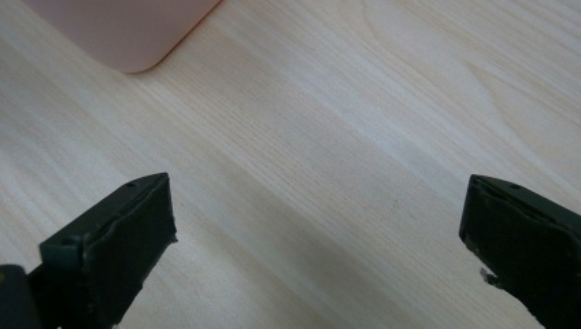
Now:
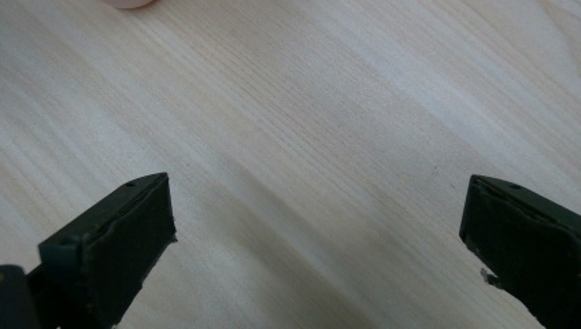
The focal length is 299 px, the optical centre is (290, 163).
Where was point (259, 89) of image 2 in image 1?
[244, 138]
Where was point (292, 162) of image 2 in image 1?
[274, 200]
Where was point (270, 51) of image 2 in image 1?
[253, 106]
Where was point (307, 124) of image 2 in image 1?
[286, 166]
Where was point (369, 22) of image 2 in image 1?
[335, 82]
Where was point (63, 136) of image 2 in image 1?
[69, 182]
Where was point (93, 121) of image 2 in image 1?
[97, 168]
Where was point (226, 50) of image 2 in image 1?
[216, 105]
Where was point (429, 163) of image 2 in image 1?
[391, 197]
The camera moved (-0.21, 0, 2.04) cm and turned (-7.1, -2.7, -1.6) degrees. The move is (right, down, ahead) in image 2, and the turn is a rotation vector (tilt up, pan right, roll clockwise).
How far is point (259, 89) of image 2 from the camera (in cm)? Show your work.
Match in image 1: (244, 138)
Lens distortion: small
Corrected for the turn = (244, 138) rotated by (7.1, 2.7, 1.6) degrees = (259, 99)
Shift in y = 99 - 89 = 10 px
Pixels from centre = 99 - 163 = -64 px
Depth = (focal length * move down - pixels from centre * move ahead) / shift = (299 * 0 - (-64) * 2.04) / 10 = (0 - (-130.56)) / 10 = 130.56 / 10 = 13.1 cm
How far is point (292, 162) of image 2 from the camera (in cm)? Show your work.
Match in image 1: (274, 200)
Lens distortion: small
Corrected for the turn = (274, 200) rotated by (7.1, 2.7, 1.6) degrees = (288, 162)
Shift in x = 288 - 292 = -4 px, too small to triangulate
Depth ~ 12.5 cm
